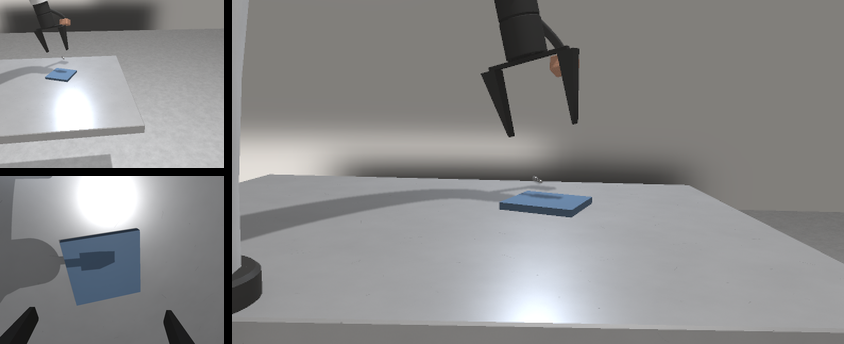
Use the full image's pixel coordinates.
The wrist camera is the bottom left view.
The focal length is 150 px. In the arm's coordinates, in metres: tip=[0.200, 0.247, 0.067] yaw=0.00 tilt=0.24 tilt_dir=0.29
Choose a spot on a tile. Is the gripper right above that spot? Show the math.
Tile: pixel (103, 265)
Spot straight below the gripper: (90, 261)
Gap right in the image ≈ 0.017 m
Gap up in the image ≈ -0.008 m
Image right, in the arm's axes = (cos(yaw), sin(yaw)) = (cos(0.00), sin(0.00)) = (1.000, 0.000)
Image up, in the arm's axes = (-sin(yaw), cos(yaw)) = (0.000, 1.000)
Move = gap right × image right + gap up × image up = 0.017 × (1.000, 0.000) + (-0.008) × (0.000, 1.000) = (0.017, -0.008) m
Target = tip + move = (0.200, 0.247) + (0.017, -0.008) = (0.217, 0.239) m
Distance to move = √(0.017² + (-0.008)²) = 0.019 m
Lined up (within 0.02 m)? 0.019 < 0.02, so yes
